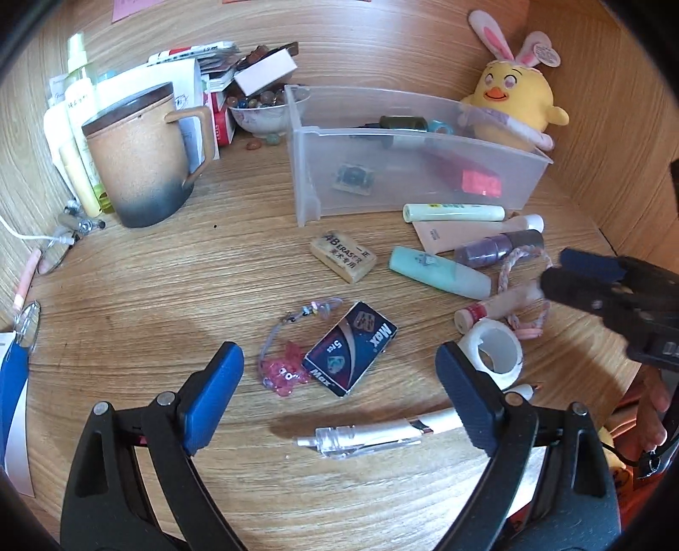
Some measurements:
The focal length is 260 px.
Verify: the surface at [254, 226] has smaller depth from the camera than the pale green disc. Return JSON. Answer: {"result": null}
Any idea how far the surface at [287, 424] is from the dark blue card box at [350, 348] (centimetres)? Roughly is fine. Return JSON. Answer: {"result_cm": 5}
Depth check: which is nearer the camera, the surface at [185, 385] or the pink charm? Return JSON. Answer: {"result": "surface at [185, 385]"}
